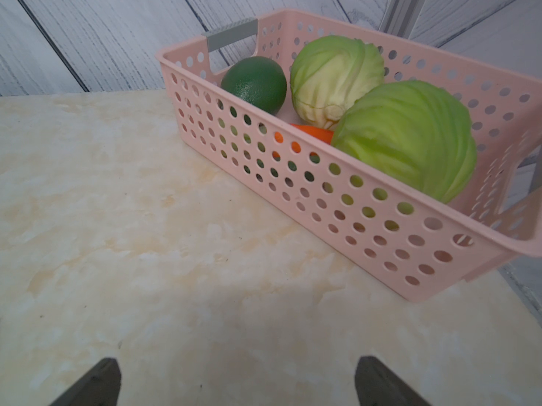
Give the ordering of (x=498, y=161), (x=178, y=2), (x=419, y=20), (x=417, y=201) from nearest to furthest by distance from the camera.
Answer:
(x=417, y=201), (x=498, y=161), (x=178, y=2), (x=419, y=20)

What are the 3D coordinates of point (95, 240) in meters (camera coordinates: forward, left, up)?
(0.177, 0.138, -0.028)

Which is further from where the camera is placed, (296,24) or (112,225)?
(296,24)

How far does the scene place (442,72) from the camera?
0.862 ft

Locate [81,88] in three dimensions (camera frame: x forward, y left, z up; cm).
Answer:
(32.2, 26.7, 15.1)

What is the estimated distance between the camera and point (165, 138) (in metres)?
0.261

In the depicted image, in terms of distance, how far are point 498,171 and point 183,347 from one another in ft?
0.909

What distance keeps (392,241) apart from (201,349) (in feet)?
0.432

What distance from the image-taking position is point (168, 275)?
0.558 feet

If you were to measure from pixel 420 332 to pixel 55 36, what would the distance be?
0.472 m

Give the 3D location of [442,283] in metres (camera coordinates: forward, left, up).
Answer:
(0.159, -0.099, -0.045)

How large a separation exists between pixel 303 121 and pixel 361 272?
152 mm

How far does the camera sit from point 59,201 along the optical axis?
0.635ft

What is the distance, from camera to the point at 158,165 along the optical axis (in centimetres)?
23.5

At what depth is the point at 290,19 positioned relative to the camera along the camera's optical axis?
31.5 cm

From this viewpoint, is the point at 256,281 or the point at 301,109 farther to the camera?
the point at 301,109

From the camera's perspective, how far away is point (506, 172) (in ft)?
0.716

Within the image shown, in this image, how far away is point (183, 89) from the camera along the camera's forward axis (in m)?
0.203

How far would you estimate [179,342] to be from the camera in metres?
0.145

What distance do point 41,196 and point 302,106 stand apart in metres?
0.252

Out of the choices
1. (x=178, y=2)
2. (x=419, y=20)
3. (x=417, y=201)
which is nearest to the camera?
(x=417, y=201)

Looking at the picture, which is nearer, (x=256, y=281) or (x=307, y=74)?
(x=256, y=281)

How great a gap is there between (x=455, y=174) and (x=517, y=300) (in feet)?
0.371
